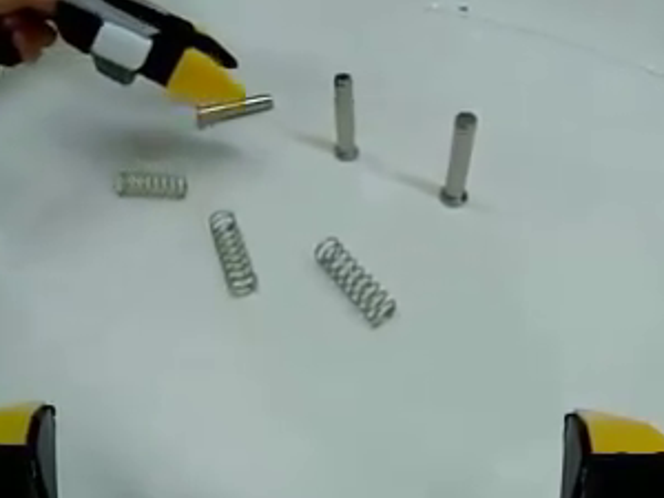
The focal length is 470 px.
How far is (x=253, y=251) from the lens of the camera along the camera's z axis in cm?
25.9

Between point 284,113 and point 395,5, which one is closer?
point 284,113

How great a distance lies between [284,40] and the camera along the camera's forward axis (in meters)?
0.437

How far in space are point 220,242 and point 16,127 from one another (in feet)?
0.950

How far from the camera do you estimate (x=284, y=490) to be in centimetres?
17.5

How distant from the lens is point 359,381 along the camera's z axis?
20.6 centimetres

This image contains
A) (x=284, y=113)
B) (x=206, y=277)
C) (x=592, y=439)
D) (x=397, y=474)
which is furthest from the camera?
(x=284, y=113)

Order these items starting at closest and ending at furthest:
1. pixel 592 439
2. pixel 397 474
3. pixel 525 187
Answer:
pixel 592 439 < pixel 397 474 < pixel 525 187

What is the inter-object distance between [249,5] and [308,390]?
1.592ft

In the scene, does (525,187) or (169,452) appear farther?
(525,187)

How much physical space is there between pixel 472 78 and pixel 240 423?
1.073 feet

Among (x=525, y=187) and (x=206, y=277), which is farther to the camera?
(x=525, y=187)

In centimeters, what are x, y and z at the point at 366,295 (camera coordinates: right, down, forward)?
(1.7, 2.3, 22.9)

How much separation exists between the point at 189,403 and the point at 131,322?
0.195 feet

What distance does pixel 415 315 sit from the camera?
228 millimetres

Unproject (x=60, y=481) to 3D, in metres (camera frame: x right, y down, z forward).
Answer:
(-0.122, 0.111, 0.171)

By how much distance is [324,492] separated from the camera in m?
0.174

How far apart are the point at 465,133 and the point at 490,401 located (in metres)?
0.135

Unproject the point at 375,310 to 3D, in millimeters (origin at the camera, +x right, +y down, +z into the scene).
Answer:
(21, 30, 223)

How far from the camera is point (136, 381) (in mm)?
208

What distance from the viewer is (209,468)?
18.1cm

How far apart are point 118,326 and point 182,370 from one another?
0.048 meters

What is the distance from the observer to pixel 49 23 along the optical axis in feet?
0.764
